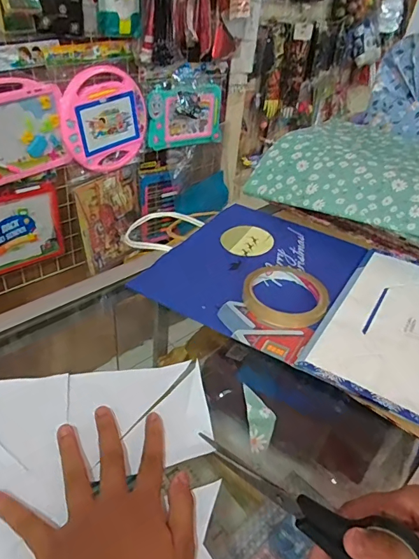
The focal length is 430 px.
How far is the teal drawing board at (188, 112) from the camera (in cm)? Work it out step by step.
Endpoints: (147, 117), (220, 117)
True size: about 23.8 cm
Size in the image = 220 - 147 = 73 px
Distance = focal length * true size / size in the image = 430 * 23.8 / 73 = 140.2 cm
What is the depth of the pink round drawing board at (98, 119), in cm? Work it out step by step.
Endpoints: (103, 64), (103, 174)
True size: about 31.1 cm
Size in the image = 174 - 64 = 110 px
Distance = focal length * true size / size in the image = 430 * 31.1 / 110 = 121.6 cm
